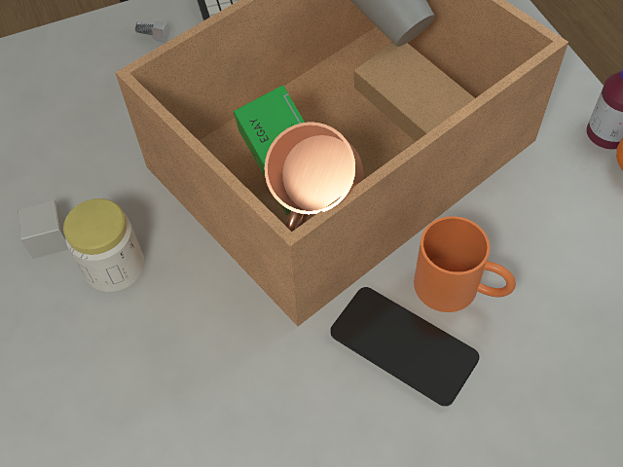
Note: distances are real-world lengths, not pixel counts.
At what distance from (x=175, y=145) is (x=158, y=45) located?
0.34 metres

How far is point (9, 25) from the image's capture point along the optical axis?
84.59 inches

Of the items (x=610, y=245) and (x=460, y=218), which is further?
(x=610, y=245)

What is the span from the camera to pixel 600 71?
199.7 centimetres

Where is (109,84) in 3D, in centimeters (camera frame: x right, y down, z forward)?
(-27.9, -20.6, 107.6)

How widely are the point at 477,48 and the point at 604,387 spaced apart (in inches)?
17.01

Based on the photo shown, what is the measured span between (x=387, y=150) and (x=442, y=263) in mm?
178

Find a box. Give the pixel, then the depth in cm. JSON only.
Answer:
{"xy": [410, 89], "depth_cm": 93.2}

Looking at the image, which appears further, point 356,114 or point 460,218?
point 356,114

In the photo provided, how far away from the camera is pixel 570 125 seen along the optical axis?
3.329 ft

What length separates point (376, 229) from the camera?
0.84 meters

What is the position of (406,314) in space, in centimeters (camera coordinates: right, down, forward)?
(10.5, 9.0, 86.4)

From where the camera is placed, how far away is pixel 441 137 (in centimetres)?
79.6

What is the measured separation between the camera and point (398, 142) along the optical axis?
3.290ft

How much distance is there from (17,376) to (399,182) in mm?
462

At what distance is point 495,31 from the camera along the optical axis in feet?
3.03

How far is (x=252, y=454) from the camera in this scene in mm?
792

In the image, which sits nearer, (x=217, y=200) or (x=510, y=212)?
(x=217, y=200)
